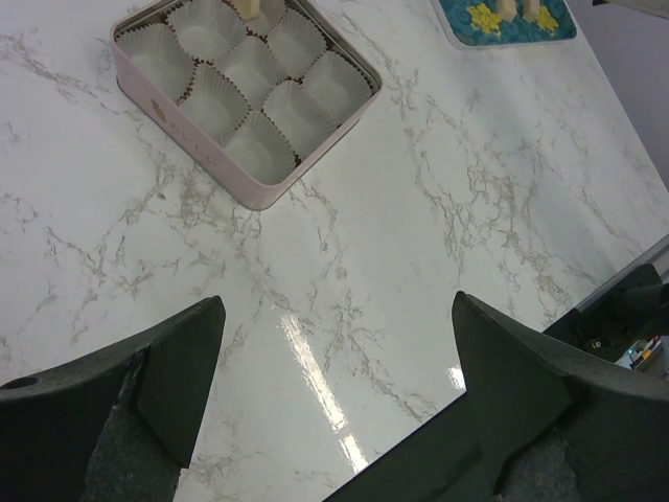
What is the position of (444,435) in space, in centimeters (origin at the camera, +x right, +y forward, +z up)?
(10.3, 40.1, -18.1)

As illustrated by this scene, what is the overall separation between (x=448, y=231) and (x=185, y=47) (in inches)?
12.94

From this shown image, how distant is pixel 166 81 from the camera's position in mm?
361

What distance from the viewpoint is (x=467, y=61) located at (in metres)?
0.546

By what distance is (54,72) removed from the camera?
344 millimetres

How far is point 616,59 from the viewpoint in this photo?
0.677 meters

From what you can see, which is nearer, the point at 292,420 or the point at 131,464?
the point at 131,464

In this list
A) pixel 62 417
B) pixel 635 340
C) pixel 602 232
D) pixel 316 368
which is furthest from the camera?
pixel 602 232

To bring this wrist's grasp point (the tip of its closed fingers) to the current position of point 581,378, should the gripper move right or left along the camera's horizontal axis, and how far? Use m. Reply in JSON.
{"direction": "right", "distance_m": 0.046}

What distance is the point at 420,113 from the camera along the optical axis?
0.491m

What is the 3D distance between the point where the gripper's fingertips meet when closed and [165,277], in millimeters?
239

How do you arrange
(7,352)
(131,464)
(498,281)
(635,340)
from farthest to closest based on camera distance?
(635,340), (498,281), (7,352), (131,464)

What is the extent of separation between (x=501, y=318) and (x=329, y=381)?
282 mm

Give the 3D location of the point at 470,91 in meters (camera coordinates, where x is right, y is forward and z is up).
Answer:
(0.171, 0.534, 0.210)

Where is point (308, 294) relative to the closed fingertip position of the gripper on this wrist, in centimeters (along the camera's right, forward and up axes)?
(-2.8, 23.5, -2.2)

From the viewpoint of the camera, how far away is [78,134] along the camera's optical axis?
340 mm

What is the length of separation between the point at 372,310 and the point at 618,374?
13.05 inches

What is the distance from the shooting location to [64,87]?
34.4 cm

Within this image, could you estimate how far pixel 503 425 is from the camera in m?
0.103

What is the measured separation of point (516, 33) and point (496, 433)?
648mm

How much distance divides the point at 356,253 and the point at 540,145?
0.335 metres

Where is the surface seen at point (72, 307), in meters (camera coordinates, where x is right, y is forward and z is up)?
(-0.204, 0.309, -0.043)

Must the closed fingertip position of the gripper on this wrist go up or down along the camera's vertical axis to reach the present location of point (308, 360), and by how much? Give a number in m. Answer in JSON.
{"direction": "down", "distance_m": 0.080}

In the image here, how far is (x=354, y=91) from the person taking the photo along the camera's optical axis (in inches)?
16.99

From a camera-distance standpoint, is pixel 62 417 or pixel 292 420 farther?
pixel 292 420

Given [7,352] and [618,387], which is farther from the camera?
[7,352]

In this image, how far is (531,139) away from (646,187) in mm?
241
